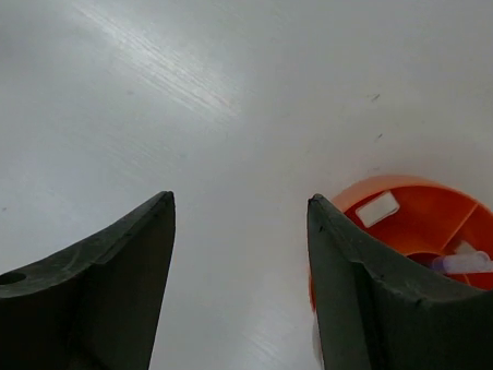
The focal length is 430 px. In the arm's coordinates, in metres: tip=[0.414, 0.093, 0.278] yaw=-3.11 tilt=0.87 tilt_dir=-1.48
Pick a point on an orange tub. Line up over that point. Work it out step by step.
Orange tub: at (437, 217)
Spot straight below the gripper: (273, 166)
Error right in the image: about 0.130 m
Error up in the image: about -0.035 m
Image right, in the arm's axes = (cos(yaw), sin(yaw)) = (cos(-3.11), sin(-3.11)) = (-1.000, -0.032)
Image up, in the arm's axes = (-sin(yaw), cos(yaw)) = (0.032, -1.000)
Move = error right * image right + error up * image up = 0.130 * (-1.000, -0.032) + (-0.035) * (0.032, -1.000) = (-0.131, 0.031) m
Goal = tip + move = (0.414, 0.093) + (-0.131, 0.031) = (0.283, 0.124) m
Distance to move = sqrt((-0.131)^2 + 0.031^2) = 0.135 m
Lined up already (within 0.02 m)? 0.135 >= 0.02, so no
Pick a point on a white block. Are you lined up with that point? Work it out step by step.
White block: at (376, 207)
Spot straight below the gripper: (273, 166)
Error right in the image: about 0.080 m
Error up in the image: about -0.027 m
Image right, in the arm's axes = (cos(yaw), sin(yaw)) = (cos(-3.11), sin(-3.11)) = (-1.000, -0.032)
Image up, in the arm's axes = (-sin(yaw), cos(yaw)) = (0.032, -1.000)
Move = error right * image right + error up * image up = 0.080 * (-1.000, -0.032) + (-0.027) * (0.032, -1.000) = (-0.081, 0.024) m
Goal = tip + move = (0.414, 0.093) + (-0.081, 0.024) = (0.333, 0.117) m
Distance to move = sqrt((-0.081)^2 + 0.024^2) = 0.084 m
Lined up (within 0.02 m)? 0.084 >= 0.02, so no
